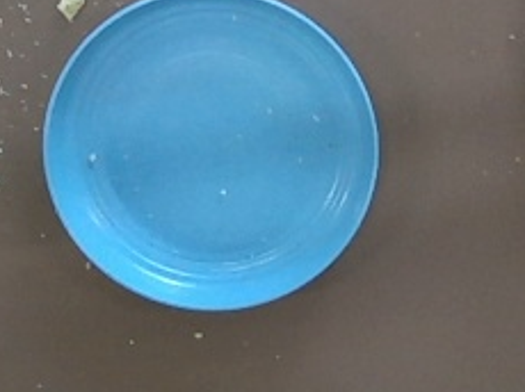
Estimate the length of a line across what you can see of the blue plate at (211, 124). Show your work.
Real size ≈ 19.8 cm
Edge pixels: (44, 148), (377, 148)
Size in the image = 377 − 44 = 333 px
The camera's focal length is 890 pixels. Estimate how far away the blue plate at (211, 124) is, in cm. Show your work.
Depth = focal length × real size ÷ size in the image = 890 × 19.8 ÷ 333 = 52.9 cm
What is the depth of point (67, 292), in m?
0.565
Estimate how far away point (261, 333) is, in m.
0.578
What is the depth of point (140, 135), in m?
0.540
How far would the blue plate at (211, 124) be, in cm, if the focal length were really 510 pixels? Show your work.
Depth = focal length × real size ÷ size in the image = 510 × 19.8 ÷ 333 = 30.3 cm
